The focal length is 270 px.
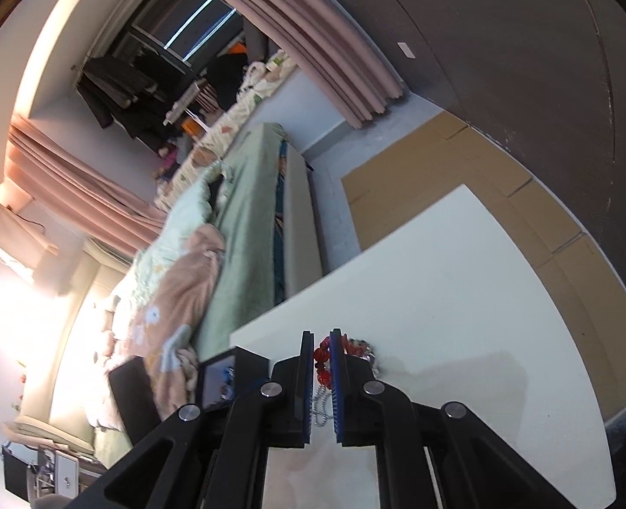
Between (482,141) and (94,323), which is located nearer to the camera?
(482,141)

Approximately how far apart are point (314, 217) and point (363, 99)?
0.790 metres

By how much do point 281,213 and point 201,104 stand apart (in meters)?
1.831

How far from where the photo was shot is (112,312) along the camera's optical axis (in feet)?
4.300

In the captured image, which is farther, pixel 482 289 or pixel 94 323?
pixel 94 323

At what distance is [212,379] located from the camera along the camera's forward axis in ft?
1.210

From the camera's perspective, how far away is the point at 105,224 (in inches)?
71.17

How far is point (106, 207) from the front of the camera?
1.679m

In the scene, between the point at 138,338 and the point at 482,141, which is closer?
the point at 138,338

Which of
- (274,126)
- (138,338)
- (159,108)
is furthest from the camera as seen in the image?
(159,108)

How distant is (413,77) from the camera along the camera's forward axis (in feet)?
3.799

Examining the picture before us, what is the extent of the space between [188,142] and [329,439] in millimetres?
2523

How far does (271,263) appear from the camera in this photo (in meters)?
0.717

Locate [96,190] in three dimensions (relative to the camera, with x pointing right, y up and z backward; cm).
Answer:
(-172.1, 53.7, -156.1)

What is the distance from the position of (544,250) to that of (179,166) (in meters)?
2.539

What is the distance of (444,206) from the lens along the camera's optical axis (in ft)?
0.929

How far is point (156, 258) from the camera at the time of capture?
105.4cm

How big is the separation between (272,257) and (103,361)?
151.3 centimetres

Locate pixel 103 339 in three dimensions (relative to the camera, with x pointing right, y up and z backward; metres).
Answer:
(-1.280, -0.495, -1.192)

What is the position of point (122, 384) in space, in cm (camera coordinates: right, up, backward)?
(-12.9, -8.5, -12.9)

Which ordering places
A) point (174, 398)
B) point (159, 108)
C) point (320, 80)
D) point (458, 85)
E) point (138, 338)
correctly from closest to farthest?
point (174, 398), point (138, 338), point (458, 85), point (320, 80), point (159, 108)

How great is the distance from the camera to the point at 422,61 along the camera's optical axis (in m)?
0.866

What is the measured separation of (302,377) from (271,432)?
0.083 ft
